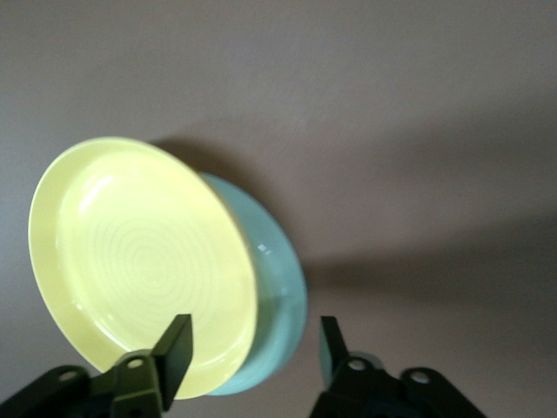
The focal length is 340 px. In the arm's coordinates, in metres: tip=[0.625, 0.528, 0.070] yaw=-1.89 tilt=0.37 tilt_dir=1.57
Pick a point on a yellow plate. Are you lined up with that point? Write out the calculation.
Yellow plate: pixel (136, 246)
Going straight down, the gripper lands at: (292, 285)
Offset right in the picture ≈ -0.119 m
Offset up in the picture ≈ 0.015 m
Picture right, in the arm's axes = (cos(yaw), sin(yaw)) = (cos(-1.89), sin(-1.89)) = (-0.314, -0.949)
Picture up, in the arm's axes = (-sin(yaw), cos(yaw)) = (0.949, -0.314)
Move = offset right * picture right + offset up * picture up = -0.119 * (-0.314, -0.949) + 0.015 * (0.949, -0.314) = (0.052, 0.108) m
New position = tip + move = (0.625, 0.528) + (0.052, 0.108) = (0.677, 0.636) m
Length of the move = sqrt(0.052^2 + 0.108^2) = 0.120 m
Lined up (within 0.02 m)? 0.120 >= 0.02, so no
